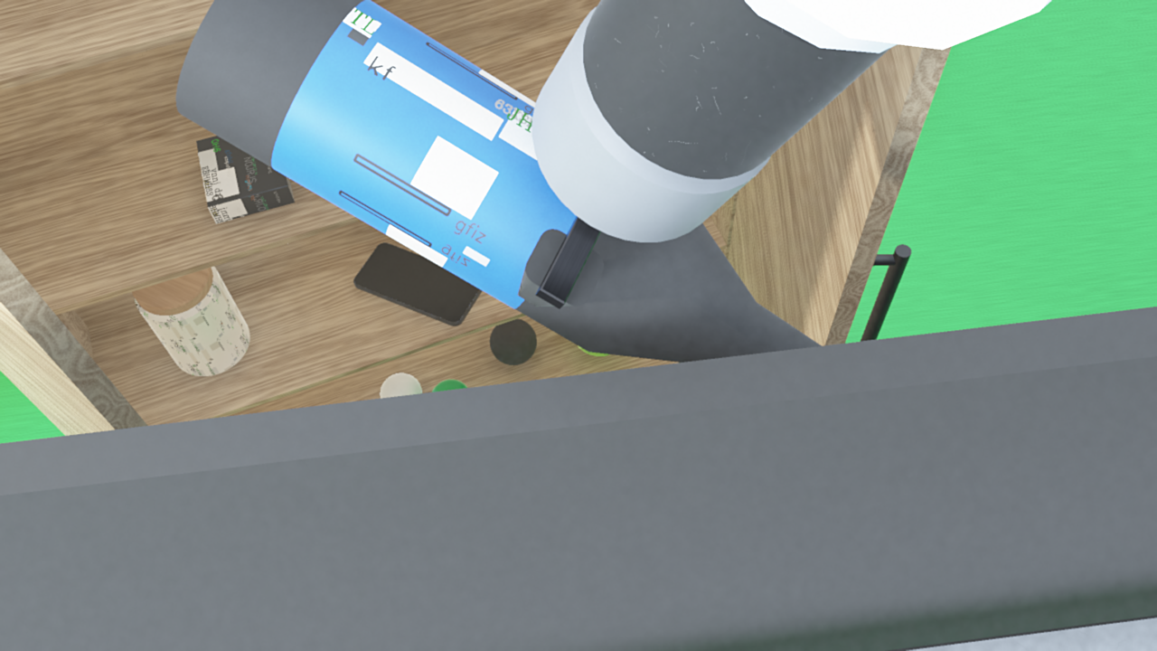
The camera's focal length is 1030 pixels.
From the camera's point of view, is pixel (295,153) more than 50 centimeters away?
No.
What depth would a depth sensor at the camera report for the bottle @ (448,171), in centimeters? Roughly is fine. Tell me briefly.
Estimated at 38 centimeters.
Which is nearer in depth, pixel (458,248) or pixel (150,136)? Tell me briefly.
It's pixel (458,248).
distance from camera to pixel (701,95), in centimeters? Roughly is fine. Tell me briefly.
The camera is 27 centimeters from pixel (701,95).
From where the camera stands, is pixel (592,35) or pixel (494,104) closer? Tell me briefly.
Pixel (592,35), by the look of it.
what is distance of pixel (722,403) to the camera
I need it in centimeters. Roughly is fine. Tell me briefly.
Close to 35 centimeters.
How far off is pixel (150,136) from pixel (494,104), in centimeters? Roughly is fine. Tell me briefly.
Close to 76 centimeters.
